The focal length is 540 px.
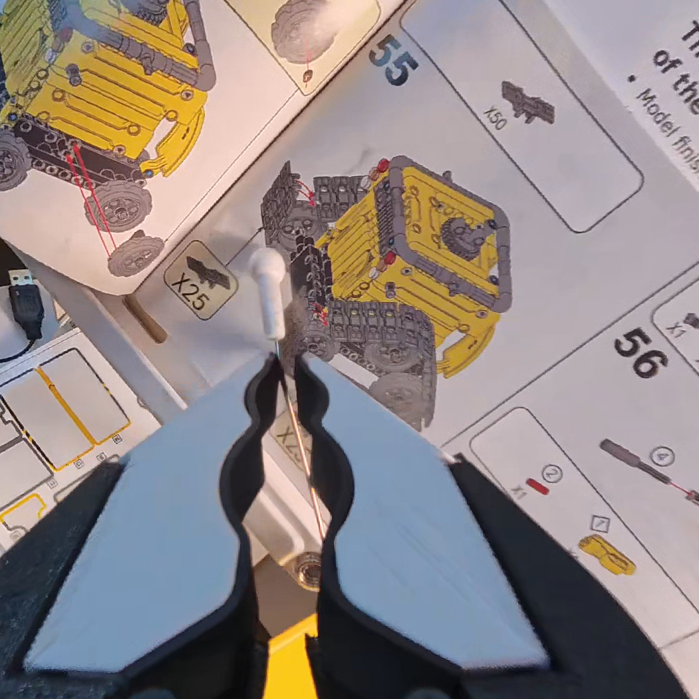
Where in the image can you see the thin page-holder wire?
(302, 439)

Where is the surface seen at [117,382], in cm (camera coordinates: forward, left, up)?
(30.3, 14.0, -2.2)

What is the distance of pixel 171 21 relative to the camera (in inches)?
4.94

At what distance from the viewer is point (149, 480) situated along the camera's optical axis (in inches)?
3.37

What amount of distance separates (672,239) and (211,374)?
0.12 meters

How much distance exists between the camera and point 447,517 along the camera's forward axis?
84 millimetres

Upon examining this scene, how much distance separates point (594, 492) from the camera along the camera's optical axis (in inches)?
5.68

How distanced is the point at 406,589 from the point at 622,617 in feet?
0.09

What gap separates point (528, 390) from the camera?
5.77 inches

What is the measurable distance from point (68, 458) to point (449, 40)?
0.25 meters

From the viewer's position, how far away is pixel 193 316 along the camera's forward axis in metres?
0.16

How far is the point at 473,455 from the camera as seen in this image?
15.0 centimetres

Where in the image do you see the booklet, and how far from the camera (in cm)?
[555, 159], 14.2 cm

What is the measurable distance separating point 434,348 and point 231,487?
0.08 meters

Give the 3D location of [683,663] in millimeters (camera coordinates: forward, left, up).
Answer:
(139, -85, -82)

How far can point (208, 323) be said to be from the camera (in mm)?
158
